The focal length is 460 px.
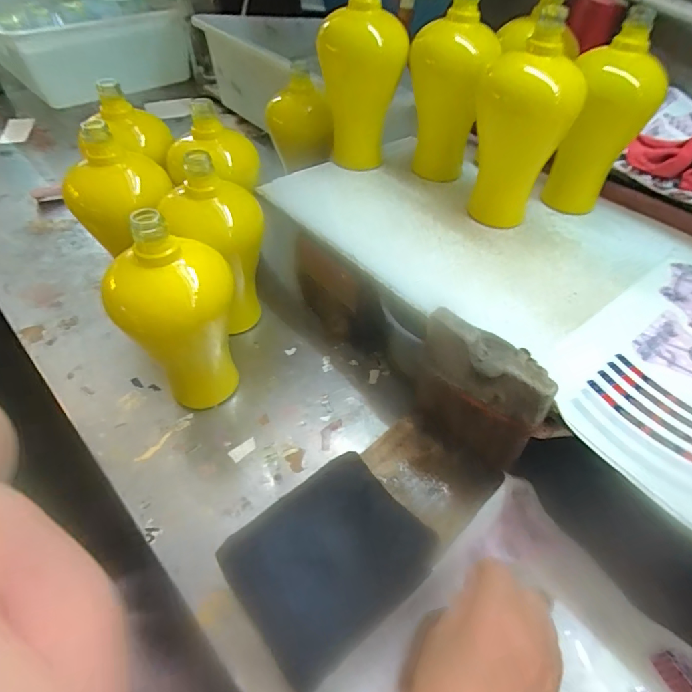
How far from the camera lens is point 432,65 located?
520 mm

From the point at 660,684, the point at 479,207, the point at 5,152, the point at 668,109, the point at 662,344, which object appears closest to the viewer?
the point at 660,684

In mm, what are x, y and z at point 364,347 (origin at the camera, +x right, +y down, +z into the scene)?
(24, 2, 555)

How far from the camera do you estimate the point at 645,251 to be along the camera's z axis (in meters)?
0.509

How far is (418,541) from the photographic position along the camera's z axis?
1.147ft

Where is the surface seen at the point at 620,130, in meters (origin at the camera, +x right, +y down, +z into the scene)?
(0.310, -0.242, 0.488)

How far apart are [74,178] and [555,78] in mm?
495

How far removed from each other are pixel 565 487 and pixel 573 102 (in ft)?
1.224

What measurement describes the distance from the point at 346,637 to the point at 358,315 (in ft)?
1.055

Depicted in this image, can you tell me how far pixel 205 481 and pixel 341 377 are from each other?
182mm

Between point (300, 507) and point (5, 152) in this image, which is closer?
point (300, 507)

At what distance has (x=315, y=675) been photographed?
30.7 centimetres

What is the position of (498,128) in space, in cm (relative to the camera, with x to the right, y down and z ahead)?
(15.8, -22.4, 45.9)

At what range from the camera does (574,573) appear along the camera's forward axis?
0.384 m

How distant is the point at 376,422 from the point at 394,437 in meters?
0.041

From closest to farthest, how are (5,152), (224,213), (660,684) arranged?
1. (660,684)
2. (224,213)
3. (5,152)

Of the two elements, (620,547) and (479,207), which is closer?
(620,547)

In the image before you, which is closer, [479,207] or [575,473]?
[575,473]

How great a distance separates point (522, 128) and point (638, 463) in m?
0.337

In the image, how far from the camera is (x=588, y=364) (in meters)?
0.382

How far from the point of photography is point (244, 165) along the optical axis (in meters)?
0.584

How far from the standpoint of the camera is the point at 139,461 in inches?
18.28

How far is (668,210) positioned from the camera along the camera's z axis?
56.0 cm
